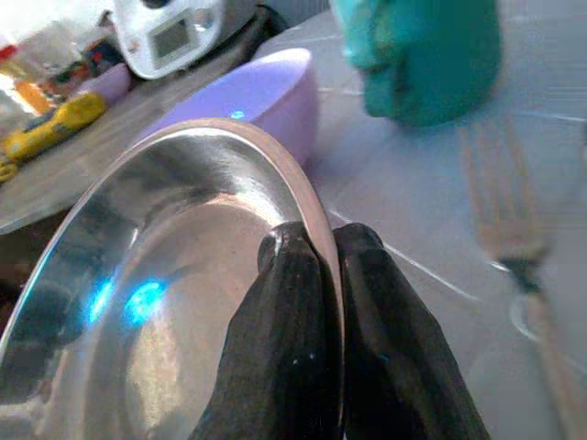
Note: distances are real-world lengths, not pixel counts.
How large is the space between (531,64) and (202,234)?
21.6cm

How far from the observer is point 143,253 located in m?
0.18

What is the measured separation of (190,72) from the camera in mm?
700

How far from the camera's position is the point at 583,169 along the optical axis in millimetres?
155

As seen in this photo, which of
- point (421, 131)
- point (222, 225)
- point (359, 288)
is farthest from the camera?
point (421, 131)

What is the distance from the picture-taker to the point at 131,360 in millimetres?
162

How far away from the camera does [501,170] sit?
6.89 inches

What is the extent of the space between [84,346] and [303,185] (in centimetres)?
14.3

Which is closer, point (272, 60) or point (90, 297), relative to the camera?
point (90, 297)

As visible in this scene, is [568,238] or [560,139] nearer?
[568,238]

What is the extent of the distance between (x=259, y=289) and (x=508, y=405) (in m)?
0.09

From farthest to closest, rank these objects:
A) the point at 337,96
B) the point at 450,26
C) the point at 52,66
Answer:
the point at 52,66 > the point at 337,96 > the point at 450,26

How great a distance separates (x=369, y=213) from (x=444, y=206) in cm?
3.8

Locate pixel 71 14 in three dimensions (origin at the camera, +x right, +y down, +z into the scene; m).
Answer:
(-0.563, -0.515, 0.943)

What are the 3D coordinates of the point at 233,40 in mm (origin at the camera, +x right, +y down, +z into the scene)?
(-118, -345, 729)

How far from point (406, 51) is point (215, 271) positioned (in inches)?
5.67

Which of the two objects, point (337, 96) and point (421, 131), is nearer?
point (421, 131)

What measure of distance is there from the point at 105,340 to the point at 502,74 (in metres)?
0.26

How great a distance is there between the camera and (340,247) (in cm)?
8.1

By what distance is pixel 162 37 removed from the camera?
72.8 centimetres

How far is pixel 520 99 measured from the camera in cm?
20.3

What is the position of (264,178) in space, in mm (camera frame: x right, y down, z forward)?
(-10, -13, 125)

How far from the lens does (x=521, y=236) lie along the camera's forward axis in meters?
0.15
